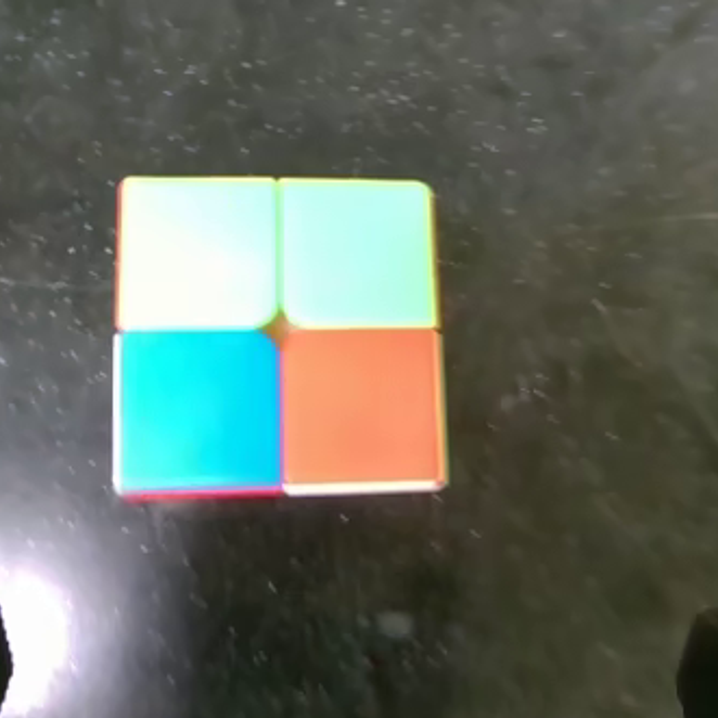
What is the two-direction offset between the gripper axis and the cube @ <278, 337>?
Left: 0.011 m and up: 0.030 m
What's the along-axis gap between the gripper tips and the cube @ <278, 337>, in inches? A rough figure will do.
About 1 inch
